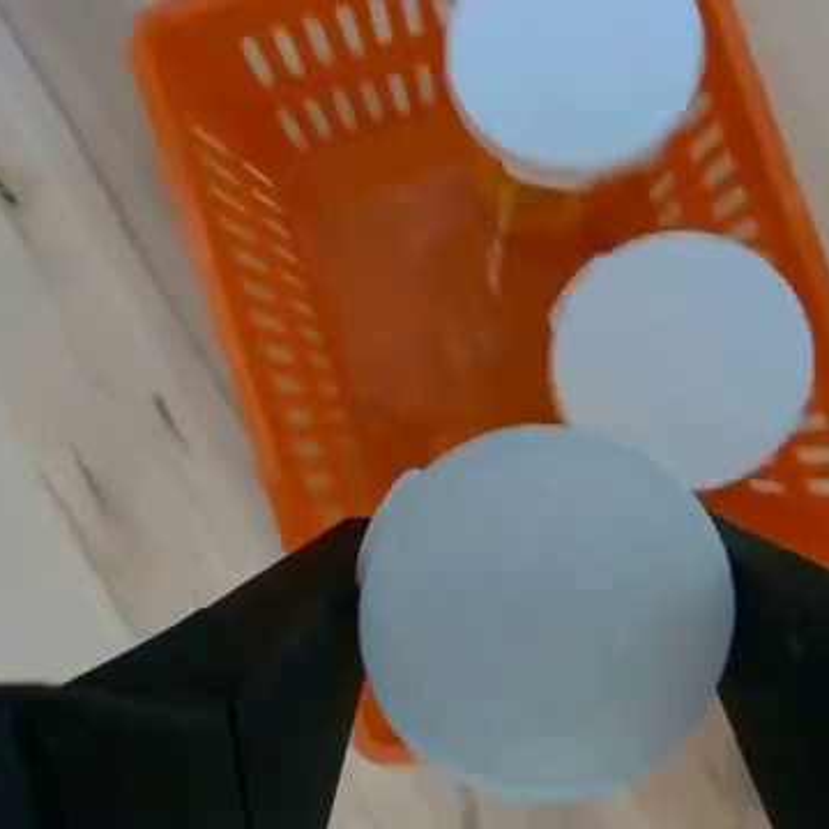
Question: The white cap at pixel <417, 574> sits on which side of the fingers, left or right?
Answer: left

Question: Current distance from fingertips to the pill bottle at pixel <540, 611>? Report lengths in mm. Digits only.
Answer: 24

